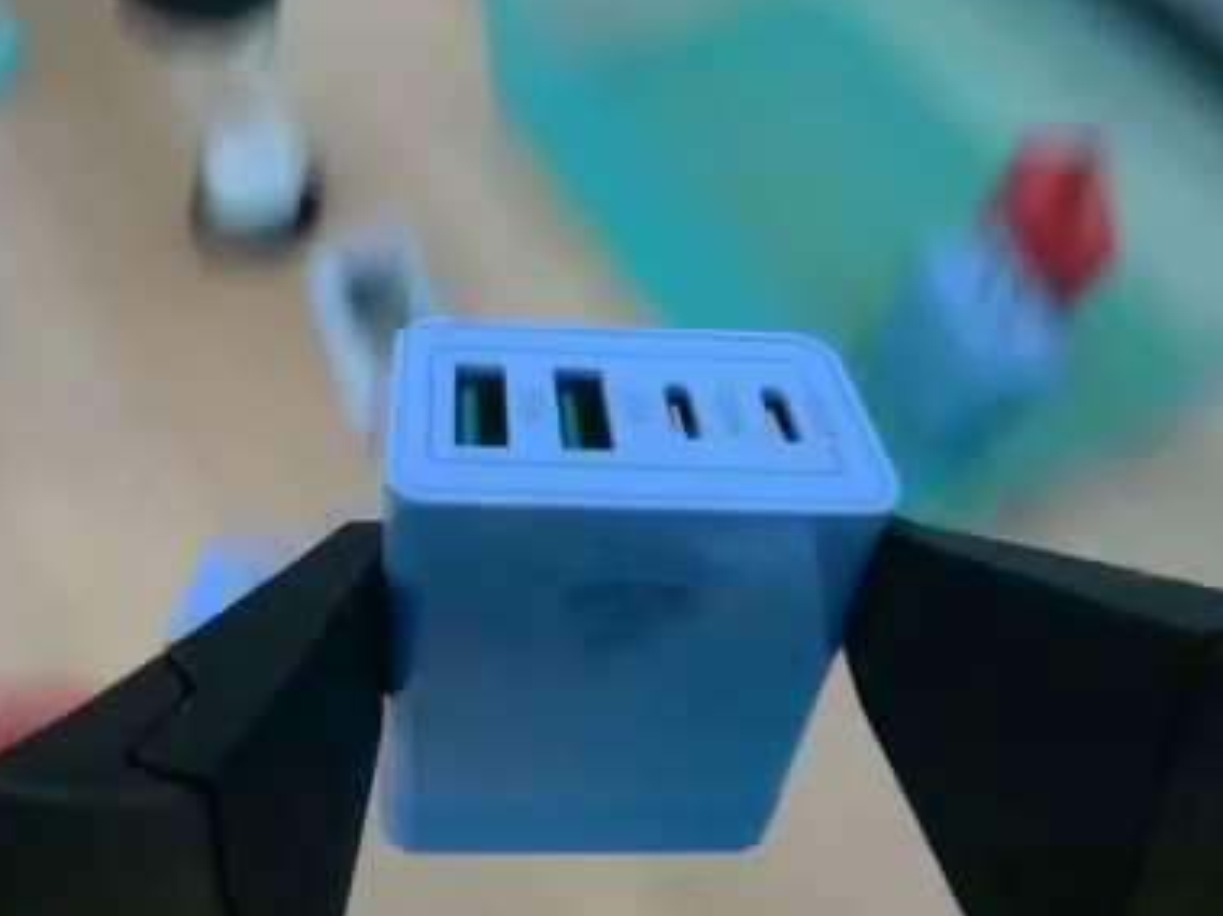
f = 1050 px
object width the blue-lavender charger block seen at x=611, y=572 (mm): 41
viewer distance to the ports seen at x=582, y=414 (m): 0.096
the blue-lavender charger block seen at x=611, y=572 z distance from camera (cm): 9.0
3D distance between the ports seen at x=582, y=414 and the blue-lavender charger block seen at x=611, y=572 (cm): 1.5
